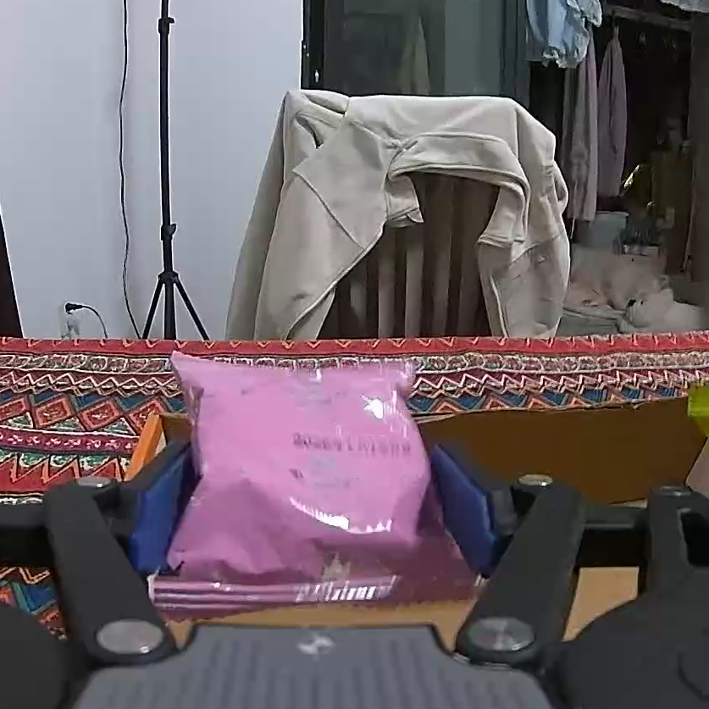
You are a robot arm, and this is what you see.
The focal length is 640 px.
1. Which direction of camera yaw, right or left, would take the open cardboard box at (569,453) farther from the middle of the image?
Left
2. I want a half-size crop that includes the part of the open cardboard box at (569,453). Which half do I discard, left or right?
Left
